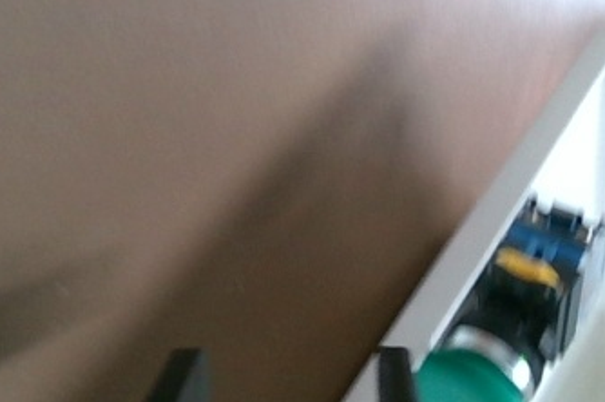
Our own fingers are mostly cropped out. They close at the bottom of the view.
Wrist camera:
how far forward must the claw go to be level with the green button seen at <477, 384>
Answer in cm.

1.3 cm

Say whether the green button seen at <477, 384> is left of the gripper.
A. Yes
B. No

B. No

